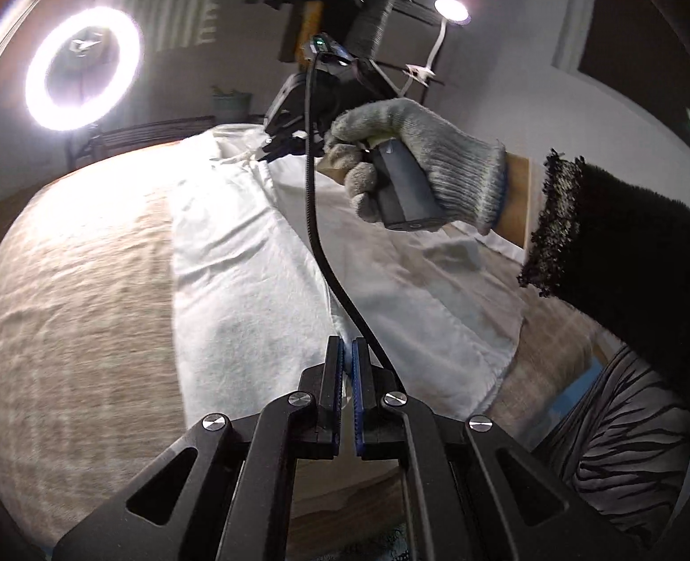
Input: The spot at (255, 279) and point (293, 357): distance, in centimeters? Use a full sentence.
Output: The direct distance between the spot at (255, 279) and point (293, 357) works out to 6.4cm.
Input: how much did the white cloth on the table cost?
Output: can't tell from a photo
Input: Depth to point (165, 410), please. Answer in centimeters. Tell me briefly.
Output: The estimated depth of point (165, 410) from the camera is 11.9cm.
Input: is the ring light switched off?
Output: No, the ring light is on.
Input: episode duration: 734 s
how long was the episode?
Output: 734 s
Input: How distant is point (553, 393) from point (534, 435), in centimeters? Tell me briefly.
Output: As the crow flies, point (534, 435) to point (553, 393) is 5.0cm.
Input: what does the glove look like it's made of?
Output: grey knit fabric
Input: depth of the spot at (255, 279)
Answer in centimeters. Use a full sentence.
Output: Seen from the camera, the spot at (255, 279) lies at a depth of 18.2cm.
